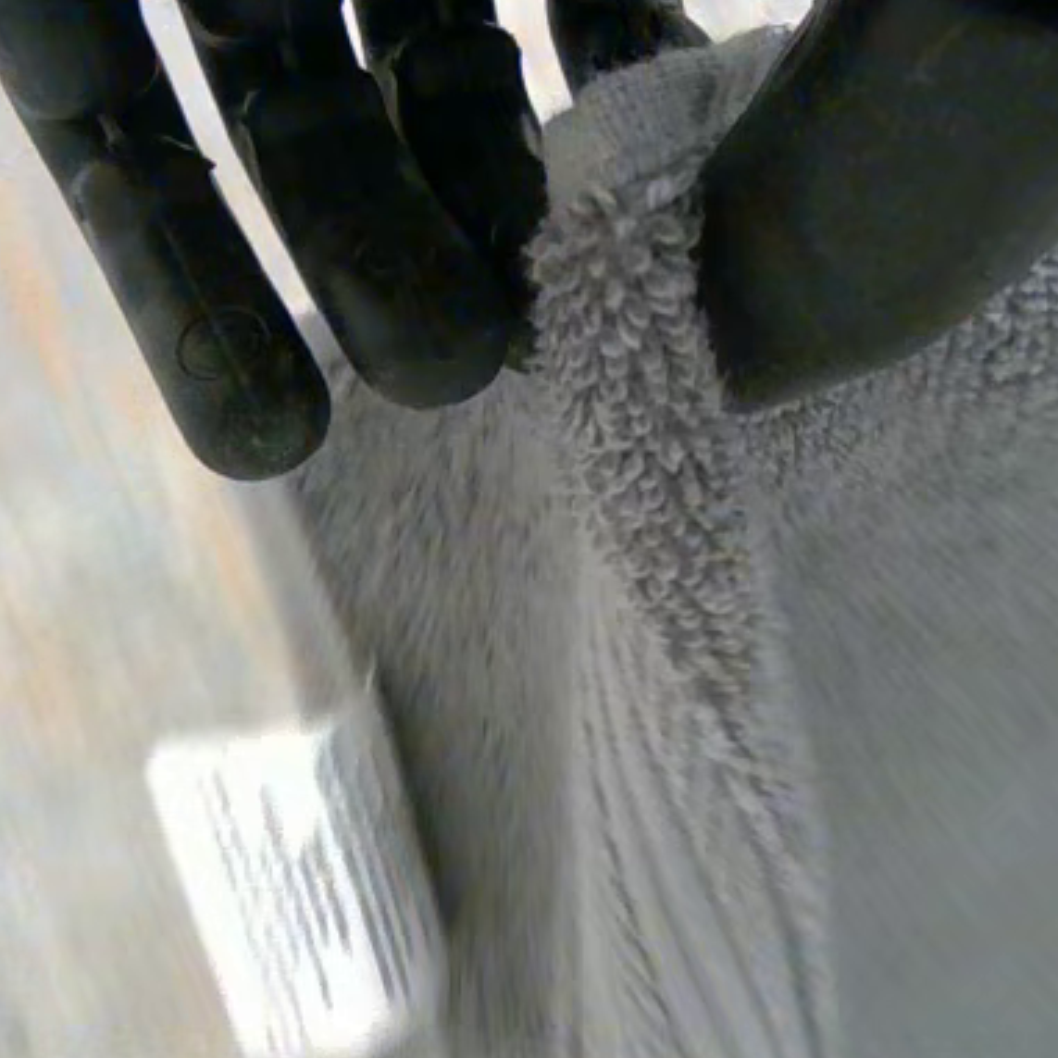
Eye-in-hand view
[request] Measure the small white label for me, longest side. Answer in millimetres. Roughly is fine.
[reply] It's about 147 millimeters long.
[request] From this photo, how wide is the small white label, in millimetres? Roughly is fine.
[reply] About 102 millimeters, judging by the image.
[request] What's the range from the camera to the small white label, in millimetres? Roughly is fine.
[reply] That's 485 millimeters.
